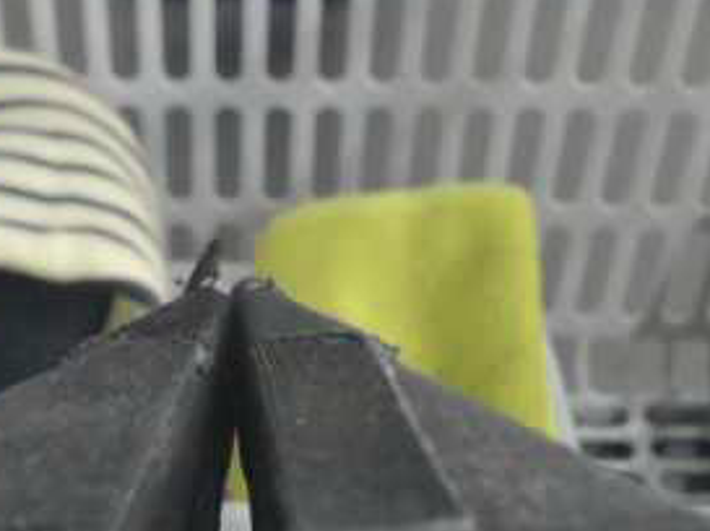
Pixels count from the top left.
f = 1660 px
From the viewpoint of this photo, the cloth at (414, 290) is 0.435 m away.
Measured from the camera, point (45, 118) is 0.450 m away.
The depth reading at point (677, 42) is 0.499 m.
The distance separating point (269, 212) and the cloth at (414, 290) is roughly 0.106 m.
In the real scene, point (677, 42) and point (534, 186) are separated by 0.065 m, point to point.
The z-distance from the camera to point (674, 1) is 0.493 m.
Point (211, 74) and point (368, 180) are 0.065 m apart.
